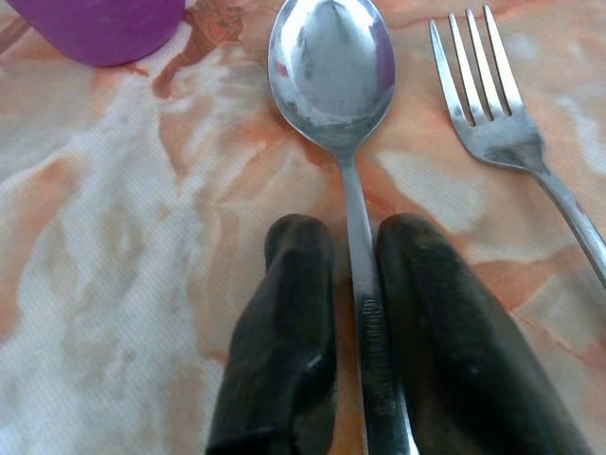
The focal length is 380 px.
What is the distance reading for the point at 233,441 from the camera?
0.094 meters

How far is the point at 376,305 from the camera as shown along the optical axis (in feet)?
0.277

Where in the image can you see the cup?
(99,27)

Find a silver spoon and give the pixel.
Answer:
[332, 66]

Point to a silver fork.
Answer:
[505, 141]
